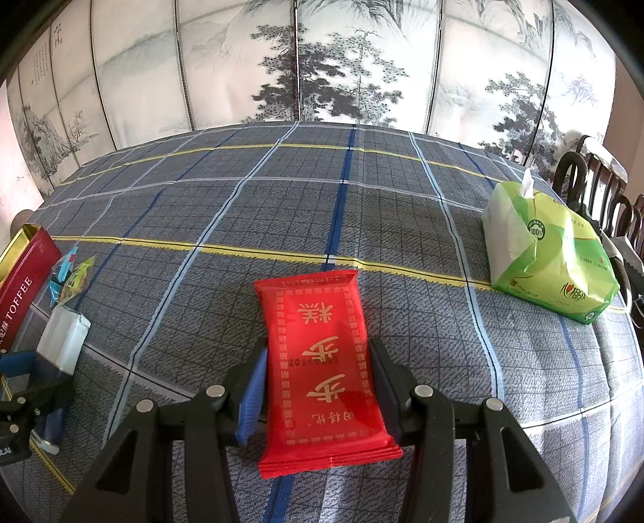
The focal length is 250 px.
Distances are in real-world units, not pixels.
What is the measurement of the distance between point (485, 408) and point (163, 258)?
0.22 m

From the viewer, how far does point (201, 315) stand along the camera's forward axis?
141mm

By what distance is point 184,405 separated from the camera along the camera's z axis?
69mm

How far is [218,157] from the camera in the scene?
0.986 ft

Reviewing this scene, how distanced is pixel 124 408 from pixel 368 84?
3.219ft

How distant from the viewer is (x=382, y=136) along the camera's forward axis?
35.1cm

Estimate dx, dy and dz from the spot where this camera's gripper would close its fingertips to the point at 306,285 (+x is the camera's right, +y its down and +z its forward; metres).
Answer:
(-0.007, -0.033, 0.005)

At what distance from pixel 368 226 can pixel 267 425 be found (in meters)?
0.16

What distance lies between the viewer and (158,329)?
13.2 cm

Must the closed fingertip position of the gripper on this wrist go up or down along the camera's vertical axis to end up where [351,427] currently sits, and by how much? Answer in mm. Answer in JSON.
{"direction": "down", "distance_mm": 26}

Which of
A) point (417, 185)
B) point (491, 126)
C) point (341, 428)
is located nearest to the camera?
point (341, 428)

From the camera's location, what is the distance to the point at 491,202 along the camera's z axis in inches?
6.79

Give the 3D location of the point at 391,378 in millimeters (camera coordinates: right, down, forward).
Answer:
(28, 37, 85)

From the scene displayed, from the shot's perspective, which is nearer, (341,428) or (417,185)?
(341,428)

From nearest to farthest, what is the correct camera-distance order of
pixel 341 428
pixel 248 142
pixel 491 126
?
pixel 341 428
pixel 248 142
pixel 491 126

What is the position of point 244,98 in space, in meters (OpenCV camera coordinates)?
(-0.273, -0.680, 0.725)

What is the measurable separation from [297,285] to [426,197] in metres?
0.18

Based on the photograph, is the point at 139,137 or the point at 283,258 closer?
the point at 283,258

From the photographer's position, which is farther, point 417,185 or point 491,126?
point 491,126

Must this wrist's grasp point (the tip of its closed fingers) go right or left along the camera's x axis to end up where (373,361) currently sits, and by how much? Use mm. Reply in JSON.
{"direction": "right", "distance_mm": 23}

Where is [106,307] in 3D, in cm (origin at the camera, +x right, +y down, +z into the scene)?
(-16.5, 2.3, 14.0)

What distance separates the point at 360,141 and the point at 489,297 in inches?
11.40

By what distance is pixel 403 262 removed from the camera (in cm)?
16.7

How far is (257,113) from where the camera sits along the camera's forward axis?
2.533 feet

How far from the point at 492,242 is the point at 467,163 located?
8.88 inches

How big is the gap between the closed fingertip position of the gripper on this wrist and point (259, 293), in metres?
0.04

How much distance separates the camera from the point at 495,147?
723 millimetres
